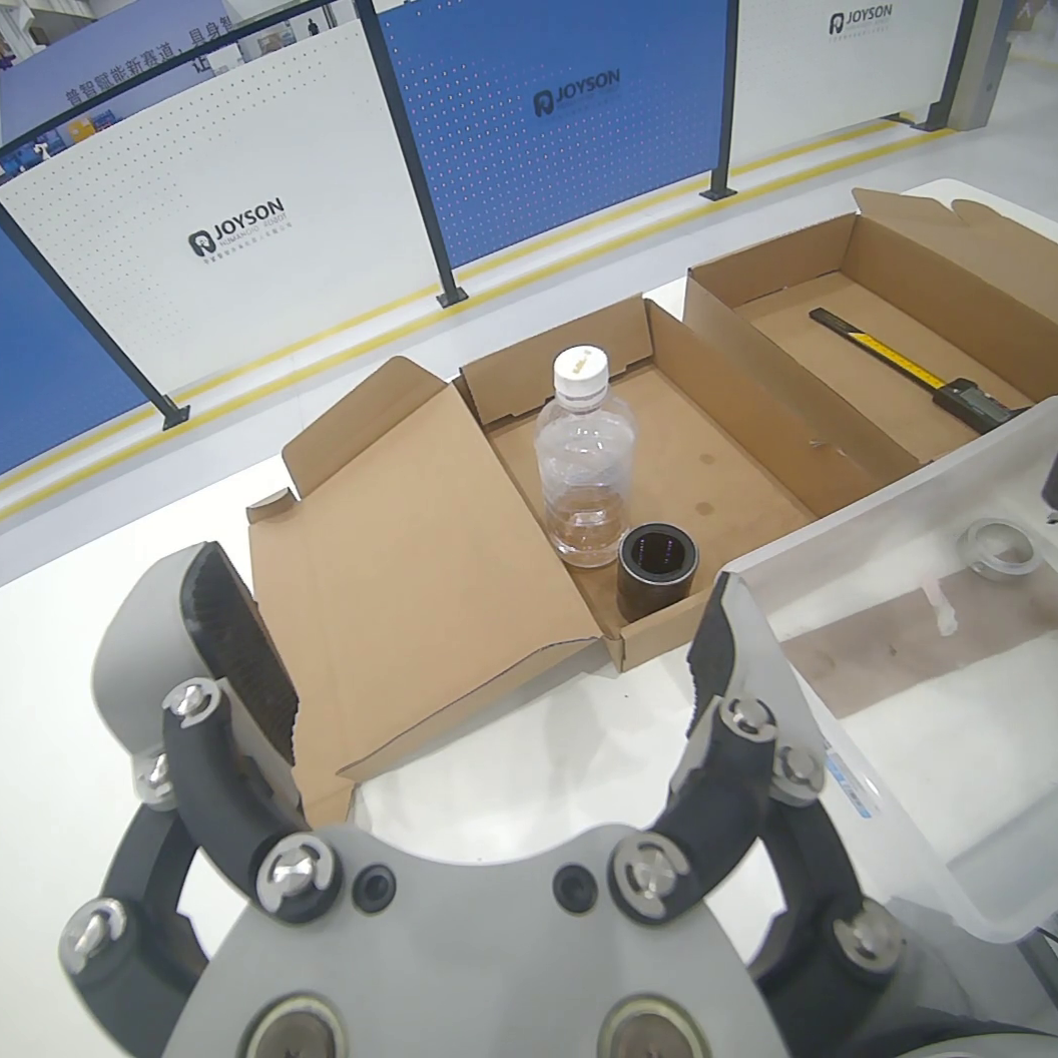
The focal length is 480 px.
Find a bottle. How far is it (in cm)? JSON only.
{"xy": [584, 480], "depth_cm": 31.3}
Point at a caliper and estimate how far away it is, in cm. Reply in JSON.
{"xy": [917, 367], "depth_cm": 42.8}
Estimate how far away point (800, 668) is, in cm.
31.9
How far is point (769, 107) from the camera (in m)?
2.053
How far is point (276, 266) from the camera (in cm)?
200.6
